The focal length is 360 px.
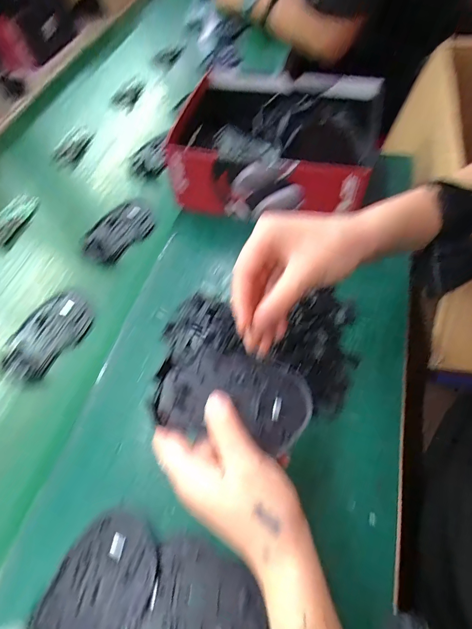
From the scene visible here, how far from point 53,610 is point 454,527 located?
1.318 feet

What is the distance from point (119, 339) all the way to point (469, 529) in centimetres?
43.8

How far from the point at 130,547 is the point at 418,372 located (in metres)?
0.34

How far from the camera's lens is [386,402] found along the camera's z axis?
330mm

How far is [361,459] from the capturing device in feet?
1.04

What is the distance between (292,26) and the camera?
0.71 meters

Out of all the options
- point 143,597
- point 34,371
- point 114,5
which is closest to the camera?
point 143,597

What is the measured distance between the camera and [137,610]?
0.26 meters

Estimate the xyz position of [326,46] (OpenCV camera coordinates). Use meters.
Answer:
(0.164, -0.489, 0.649)

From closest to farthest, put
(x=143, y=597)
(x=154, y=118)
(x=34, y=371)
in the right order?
(x=143, y=597), (x=34, y=371), (x=154, y=118)

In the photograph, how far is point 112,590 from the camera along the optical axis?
26.9cm

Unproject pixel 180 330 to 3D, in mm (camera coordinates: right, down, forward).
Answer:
(-60, 17, 385)

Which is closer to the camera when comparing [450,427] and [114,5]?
[450,427]

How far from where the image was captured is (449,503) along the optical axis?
0.41 meters

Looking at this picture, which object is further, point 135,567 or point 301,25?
point 301,25

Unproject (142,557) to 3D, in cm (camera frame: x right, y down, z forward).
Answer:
(-7.3, 19.0, 27.8)

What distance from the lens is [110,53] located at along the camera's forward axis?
0.92m

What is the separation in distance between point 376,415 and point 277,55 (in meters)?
0.74

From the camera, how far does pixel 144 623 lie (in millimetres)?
259

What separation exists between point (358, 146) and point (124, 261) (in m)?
0.36

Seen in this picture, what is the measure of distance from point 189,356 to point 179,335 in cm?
2.9

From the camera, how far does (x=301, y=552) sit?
21.6 centimetres

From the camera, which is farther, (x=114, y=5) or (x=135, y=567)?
(x=114, y=5)
